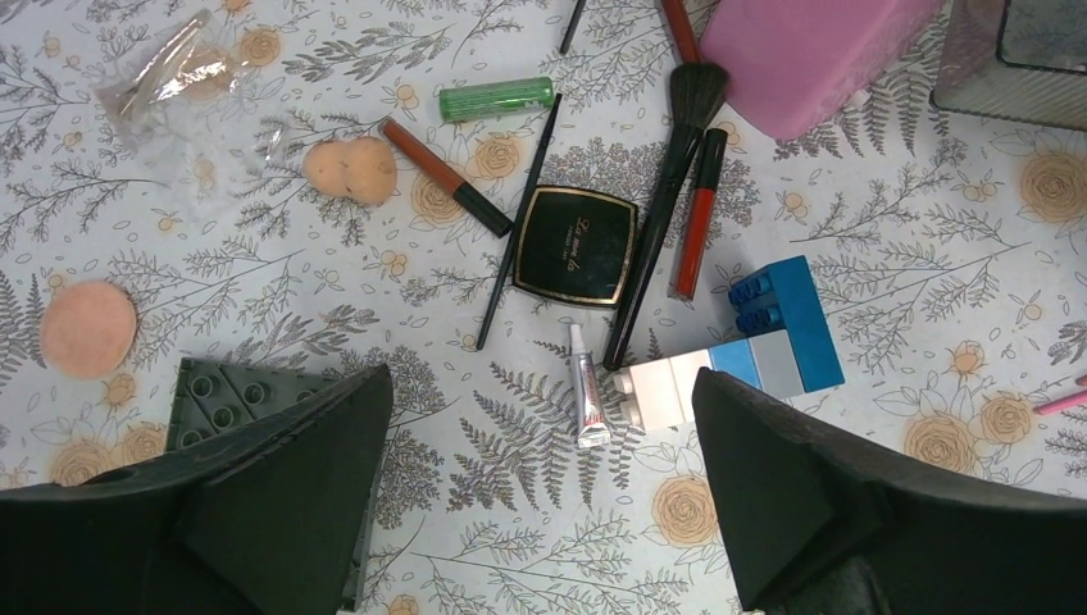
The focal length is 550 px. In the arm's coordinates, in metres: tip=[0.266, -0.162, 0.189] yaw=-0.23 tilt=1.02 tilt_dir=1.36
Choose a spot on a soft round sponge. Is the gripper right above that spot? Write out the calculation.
Soft round sponge: pixel (89, 328)
Spot straight below the gripper: (552, 388)
Gap right in the image ≈ -0.286 m
Gap up in the image ≈ 0.035 m
Image right, in the arm's axes = (cos(yaw), sin(yaw)) = (cos(-0.23), sin(-0.23)) = (0.974, -0.228)
Image up, in the arm's axes = (-sin(yaw), cos(yaw)) = (0.228, 0.974)
Move = gap right · image right + gap up · image up = -0.286 · (0.974, -0.228) + 0.035 · (0.228, 0.974) = (-0.271, 0.099) m
Target = tip + move = (0.266, -0.162) + (-0.271, 0.099) = (-0.005, -0.063) m
Distance to move = √((-0.271)² + 0.099²) = 0.289 m
Lined up (within 0.02 m)? 0.289 ≥ 0.02, so no
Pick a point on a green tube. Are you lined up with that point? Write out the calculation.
Green tube: pixel (495, 98)
Spot straight below the gripper: (552, 388)
Gap right in the image ≈ -0.034 m
Gap up in the image ≈ 0.172 m
Image right, in the arm's axes = (cos(yaw), sin(yaw)) = (cos(-0.23), sin(-0.23)) = (0.974, -0.228)
Image up, in the arm's axes = (-sin(yaw), cos(yaw)) = (0.228, 0.974)
Move = gap right · image right + gap up · image up = -0.034 · (0.974, -0.228) + 0.172 · (0.228, 0.974) = (0.006, 0.175) m
Target = tip + move = (0.266, -0.162) + (0.006, 0.175) = (0.272, 0.013) m
Distance to move = √(0.006² + 0.175²) = 0.175 m
Lined up (within 0.02 m)? 0.175 ≥ 0.02, so no
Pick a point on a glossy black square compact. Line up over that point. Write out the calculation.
Glossy black square compact: pixel (574, 245)
Spot straight below the gripper: (552, 388)
Gap right in the image ≈ 0.013 m
Gap up in the image ≈ 0.080 m
Image right, in the arm's axes = (cos(yaw), sin(yaw)) = (cos(-0.23), sin(-0.23)) = (0.974, -0.228)
Image up, in the arm's axes = (-sin(yaw), cos(yaw)) = (0.228, 0.974)
Move = gap right · image right + gap up · image up = 0.013 · (0.974, -0.228) + 0.080 · (0.228, 0.974) = (0.031, 0.075) m
Target = tip + move = (0.266, -0.162) + (0.031, 0.075) = (0.297, -0.087) m
Distance to move = √(0.031² + 0.075²) = 0.081 m
Lined up before moving (within 0.02 m)? 0.081 ≥ 0.02, so no
